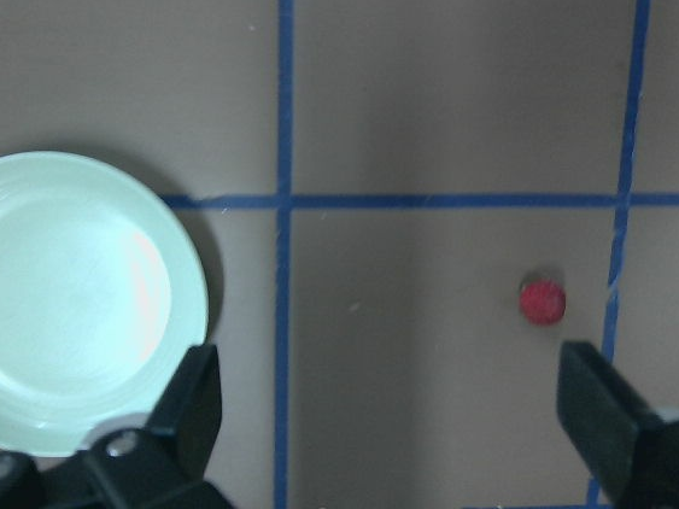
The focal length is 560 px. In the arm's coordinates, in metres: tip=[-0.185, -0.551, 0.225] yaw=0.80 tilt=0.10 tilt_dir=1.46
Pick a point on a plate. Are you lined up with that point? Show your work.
Plate: at (78, 285)
Where the gripper would land: (344, 226)
Gap right in the picture ≈ -0.180 m
Gap up in the picture ≈ -0.033 m
Picture right, in the arm's axes = (cos(yaw), sin(yaw)) = (cos(0.80), sin(0.80)) = (0.697, 0.717)
Picture up, in the arm's axes = (-sin(yaw), cos(yaw)) = (-0.717, 0.697)
Move = gap right × picture right + gap up × picture up = -0.180 × (0.697, 0.717) + (-0.033) × (-0.717, 0.697) = (-0.102, -0.152) m
New position = tip + move = (-0.185, -0.551) + (-0.102, -0.152) = (-0.287, -0.703) m
Length of the move = √((-0.102)² + (-0.152)²) = 0.183 m
Lined up (within 0.02 m)? 0.183 ≥ 0.02, so no
